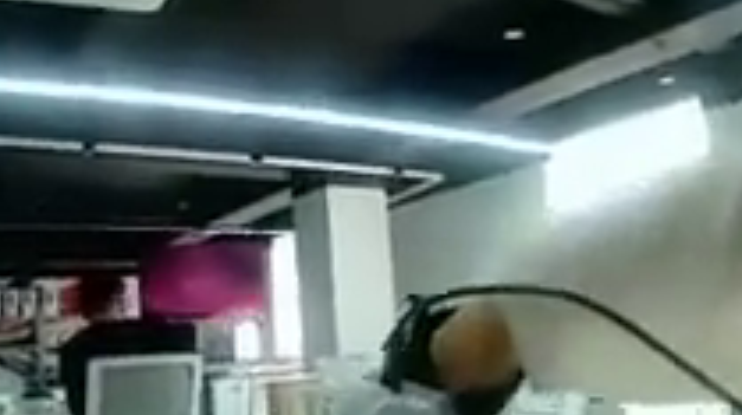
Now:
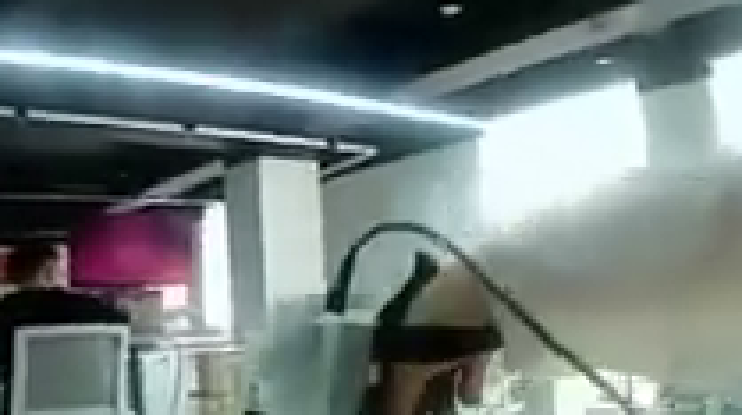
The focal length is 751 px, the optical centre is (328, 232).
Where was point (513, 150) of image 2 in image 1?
[575, 172]
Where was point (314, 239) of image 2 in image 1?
[383, 267]
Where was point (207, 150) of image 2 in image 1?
[275, 180]
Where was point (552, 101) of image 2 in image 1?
[616, 121]
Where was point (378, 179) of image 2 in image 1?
[446, 205]
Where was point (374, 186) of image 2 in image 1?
[443, 212]
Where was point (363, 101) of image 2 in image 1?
[428, 127]
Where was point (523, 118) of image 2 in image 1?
[587, 140]
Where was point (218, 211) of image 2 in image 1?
[287, 240]
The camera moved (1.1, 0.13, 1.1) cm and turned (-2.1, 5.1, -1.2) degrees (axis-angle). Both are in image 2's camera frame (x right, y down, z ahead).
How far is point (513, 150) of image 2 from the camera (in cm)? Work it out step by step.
In image 1: (575, 172)
Lens distortion: too large to triangulate
Depth ≈ 515.1 cm
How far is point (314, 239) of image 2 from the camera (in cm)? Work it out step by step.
In image 1: (383, 267)
Lens distortion: small
Corrected for the turn = (383, 267) rotated by (2.1, -5.1, 1.2) degrees = (316, 240)
Parallax in x = 316 - 314 = 2 px, too small to triangulate
Depth ≈ 528.6 cm
